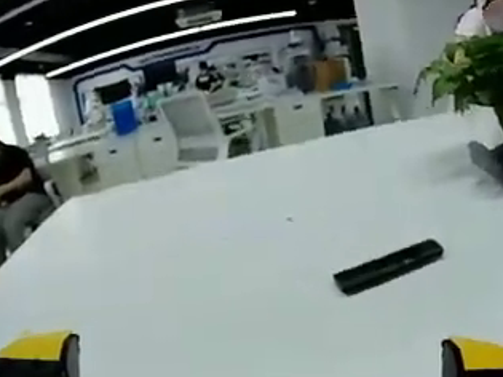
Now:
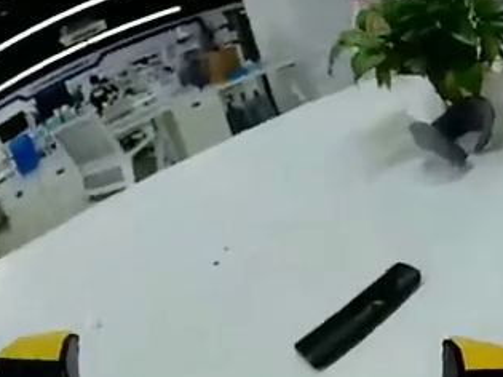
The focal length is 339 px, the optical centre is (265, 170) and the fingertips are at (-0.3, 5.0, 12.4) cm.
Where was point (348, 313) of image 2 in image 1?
[379, 264]
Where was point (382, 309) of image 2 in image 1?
[407, 266]
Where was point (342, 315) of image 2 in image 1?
[374, 264]
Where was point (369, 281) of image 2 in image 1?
[402, 247]
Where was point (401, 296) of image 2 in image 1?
[423, 261]
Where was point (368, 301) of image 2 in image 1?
[397, 258]
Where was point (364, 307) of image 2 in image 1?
[393, 263]
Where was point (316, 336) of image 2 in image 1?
[351, 273]
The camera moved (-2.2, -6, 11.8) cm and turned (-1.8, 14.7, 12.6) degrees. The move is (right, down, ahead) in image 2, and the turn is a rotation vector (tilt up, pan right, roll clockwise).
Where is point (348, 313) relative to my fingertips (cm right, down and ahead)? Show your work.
Match in image 1: (379, 264)
Lens distortion: too large to triangulate
Estimated depth ≈ 30.8 cm
Right of the camera ≈ 8.2 cm
Down from the camera ≈ 14.2 cm
Offset = (right, down, depth) − fingertips = (8.2, 14.2, 30.8) − (-0.3, 5.0, 12.4) = (8.5, 9.2, 18.4) cm
Between the fingers? no
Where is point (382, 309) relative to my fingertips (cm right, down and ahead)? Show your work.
Match in image 1: (407, 266)
Lens distortion: too large to triangulate
Estimated depth ≈ 30.0 cm
Right of the camera ≈ 11.6 cm
Down from the camera ≈ 13.7 cm
Offset = (right, down, depth) − fingertips = (11.6, 13.7, 30.0) − (-0.3, 5.0, 12.4) = (11.9, 8.7, 17.6) cm
Between the fingers? no
